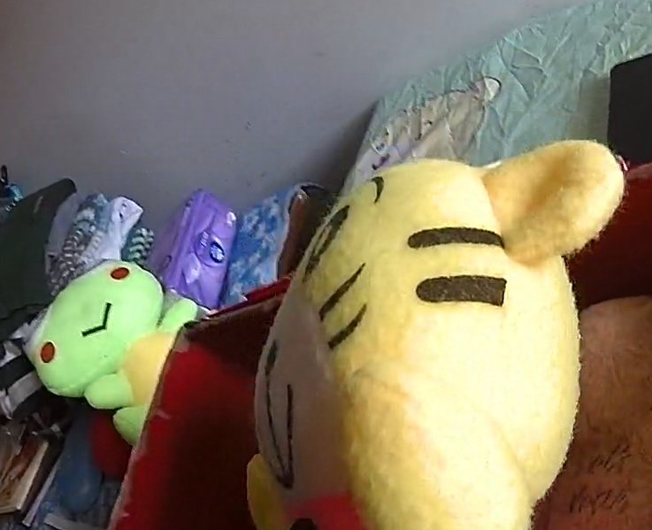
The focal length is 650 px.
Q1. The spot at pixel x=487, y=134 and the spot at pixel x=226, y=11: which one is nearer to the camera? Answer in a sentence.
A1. The spot at pixel x=487, y=134 is in front.

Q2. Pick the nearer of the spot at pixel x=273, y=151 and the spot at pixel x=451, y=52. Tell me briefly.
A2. The spot at pixel x=451, y=52, by the look of it.

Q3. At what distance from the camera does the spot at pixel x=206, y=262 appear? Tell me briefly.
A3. Looks like 69.4 cm.

